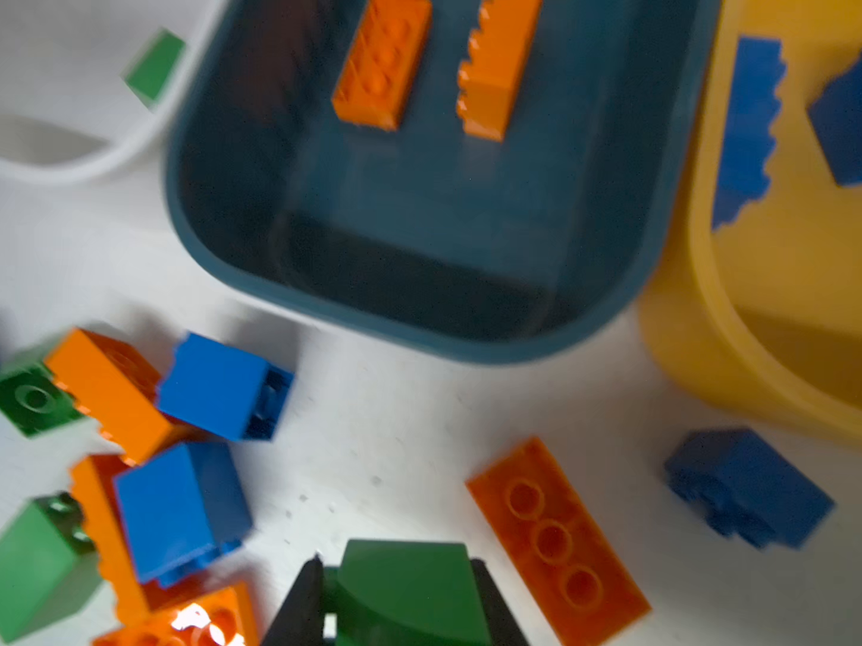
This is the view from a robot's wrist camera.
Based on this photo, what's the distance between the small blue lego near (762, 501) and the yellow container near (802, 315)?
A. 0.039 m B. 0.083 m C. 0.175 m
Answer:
B.
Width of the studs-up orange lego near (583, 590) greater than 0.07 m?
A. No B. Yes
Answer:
A.
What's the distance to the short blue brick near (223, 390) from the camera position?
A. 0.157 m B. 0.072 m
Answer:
A.
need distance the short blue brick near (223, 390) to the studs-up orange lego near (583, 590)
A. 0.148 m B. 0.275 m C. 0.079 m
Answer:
A.
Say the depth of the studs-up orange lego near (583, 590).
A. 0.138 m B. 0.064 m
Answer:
A.
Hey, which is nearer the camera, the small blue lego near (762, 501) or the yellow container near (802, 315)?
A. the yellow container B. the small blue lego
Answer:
B.
